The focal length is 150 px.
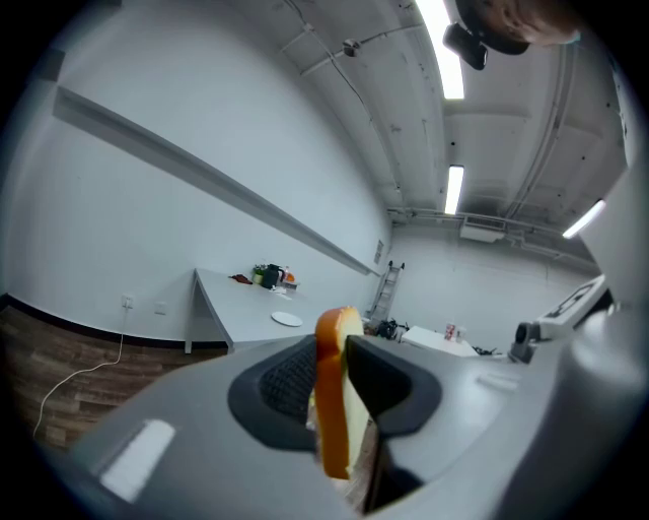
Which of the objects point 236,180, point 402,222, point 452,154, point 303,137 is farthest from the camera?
point 402,222

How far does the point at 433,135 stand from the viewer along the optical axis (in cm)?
149.8

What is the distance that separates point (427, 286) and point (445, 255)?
34.83 inches

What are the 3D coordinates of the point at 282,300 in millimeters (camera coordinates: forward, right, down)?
(1047, -309, 287)

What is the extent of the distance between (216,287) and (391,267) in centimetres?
370.1

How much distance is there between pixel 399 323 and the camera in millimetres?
3225

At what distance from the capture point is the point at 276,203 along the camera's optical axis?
1278 millimetres

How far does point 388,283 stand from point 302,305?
3057 millimetres

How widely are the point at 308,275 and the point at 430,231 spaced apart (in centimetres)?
337.6

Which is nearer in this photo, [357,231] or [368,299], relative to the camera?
[357,231]

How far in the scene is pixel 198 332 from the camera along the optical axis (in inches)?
39.58

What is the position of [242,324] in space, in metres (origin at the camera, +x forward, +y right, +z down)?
(0.491, -0.300, 0.234)

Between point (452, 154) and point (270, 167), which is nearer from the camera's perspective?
point (270, 167)

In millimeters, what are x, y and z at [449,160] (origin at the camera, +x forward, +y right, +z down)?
(1792, 1981, -1584)

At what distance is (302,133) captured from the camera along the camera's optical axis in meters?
1.312

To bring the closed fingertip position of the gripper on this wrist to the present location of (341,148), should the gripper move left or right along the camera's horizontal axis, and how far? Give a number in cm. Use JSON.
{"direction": "right", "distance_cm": 20.1}

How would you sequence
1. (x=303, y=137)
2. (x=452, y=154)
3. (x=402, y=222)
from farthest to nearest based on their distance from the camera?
(x=402, y=222) > (x=452, y=154) > (x=303, y=137)

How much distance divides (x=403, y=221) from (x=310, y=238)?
2.953 metres

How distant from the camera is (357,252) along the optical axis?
8.390 ft

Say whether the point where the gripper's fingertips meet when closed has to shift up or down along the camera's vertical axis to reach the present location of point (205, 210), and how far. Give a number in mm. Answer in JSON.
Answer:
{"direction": "up", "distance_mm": 424}

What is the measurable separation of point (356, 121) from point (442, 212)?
253.9cm

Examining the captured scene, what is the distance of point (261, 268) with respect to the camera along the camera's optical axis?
1.336m

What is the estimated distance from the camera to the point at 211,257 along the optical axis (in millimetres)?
1047

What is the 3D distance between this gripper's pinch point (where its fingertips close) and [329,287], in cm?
224.8

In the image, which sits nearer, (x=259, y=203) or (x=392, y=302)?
(x=259, y=203)

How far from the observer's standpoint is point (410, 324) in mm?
3095

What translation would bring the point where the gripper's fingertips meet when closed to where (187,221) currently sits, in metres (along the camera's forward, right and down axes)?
(0.750, -1.004, -0.326)
